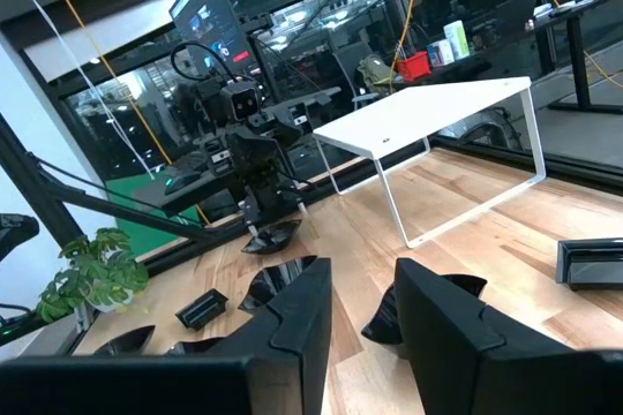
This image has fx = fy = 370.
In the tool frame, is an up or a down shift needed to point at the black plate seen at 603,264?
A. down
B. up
A.
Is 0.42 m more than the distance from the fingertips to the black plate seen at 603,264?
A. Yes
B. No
A.
